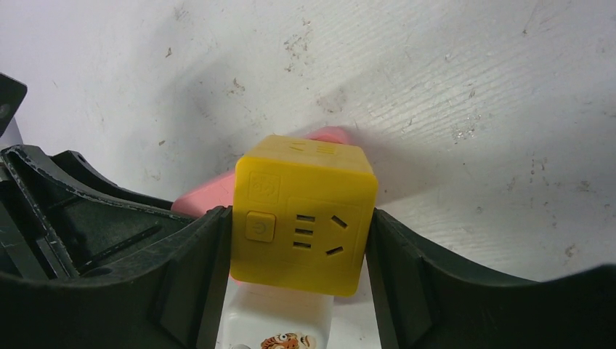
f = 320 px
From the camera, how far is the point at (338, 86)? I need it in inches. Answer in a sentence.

The distance from the camera to the point at (338, 86) is 8.5 inches.

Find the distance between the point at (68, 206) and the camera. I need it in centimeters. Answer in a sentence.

From where the picture was taken, the point at (68, 206) is about 18.4 centimeters away.

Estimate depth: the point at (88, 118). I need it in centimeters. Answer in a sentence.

The camera is separated from the point at (88, 118) by 42.0 centimeters.

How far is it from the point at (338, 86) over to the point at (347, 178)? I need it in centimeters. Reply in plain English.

Straight-line distance, the point at (338, 86) to the point at (347, 178): 11.2 centimeters.

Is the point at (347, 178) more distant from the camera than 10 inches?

no

